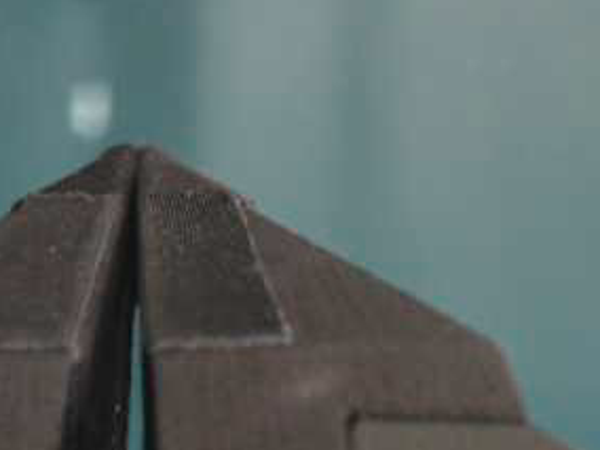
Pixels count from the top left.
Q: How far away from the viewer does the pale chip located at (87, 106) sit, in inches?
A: 16.1 in
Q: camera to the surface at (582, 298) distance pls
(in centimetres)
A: 41.3 cm
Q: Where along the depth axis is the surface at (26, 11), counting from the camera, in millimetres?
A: 420 mm
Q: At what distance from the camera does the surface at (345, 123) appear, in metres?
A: 0.424 m
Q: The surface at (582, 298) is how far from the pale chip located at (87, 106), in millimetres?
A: 159 mm
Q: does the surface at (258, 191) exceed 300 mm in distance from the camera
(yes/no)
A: yes
